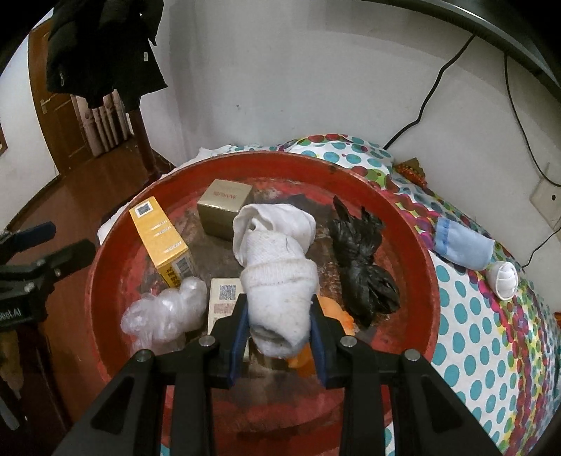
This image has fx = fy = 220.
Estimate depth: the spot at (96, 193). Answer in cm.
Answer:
126.8 cm
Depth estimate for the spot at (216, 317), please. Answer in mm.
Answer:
141 mm
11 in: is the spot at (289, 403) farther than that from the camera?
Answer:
no
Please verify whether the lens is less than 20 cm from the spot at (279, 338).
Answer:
yes
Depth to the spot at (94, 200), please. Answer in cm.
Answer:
121.4 cm
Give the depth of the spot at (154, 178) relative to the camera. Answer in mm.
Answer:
929 mm
